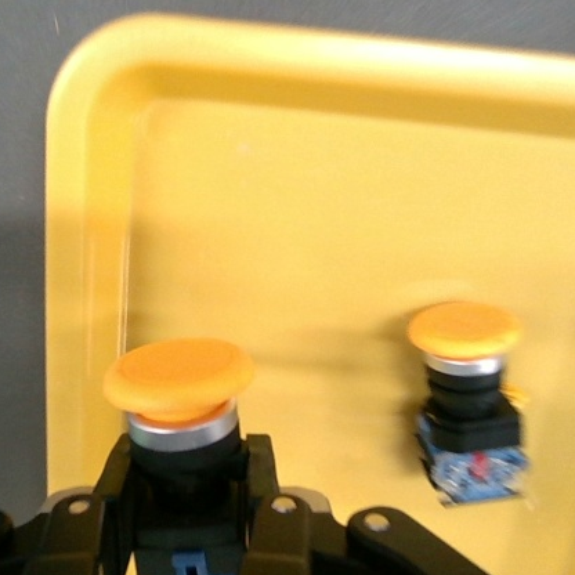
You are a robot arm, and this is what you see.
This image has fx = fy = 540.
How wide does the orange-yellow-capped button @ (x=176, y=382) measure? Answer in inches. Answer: 1.5 inches.
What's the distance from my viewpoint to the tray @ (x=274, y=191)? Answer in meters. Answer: 0.212 meters.
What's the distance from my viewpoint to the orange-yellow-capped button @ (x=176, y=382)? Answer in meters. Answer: 0.136 meters.
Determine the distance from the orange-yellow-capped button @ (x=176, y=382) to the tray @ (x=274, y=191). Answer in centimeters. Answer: 10.3 centimeters.
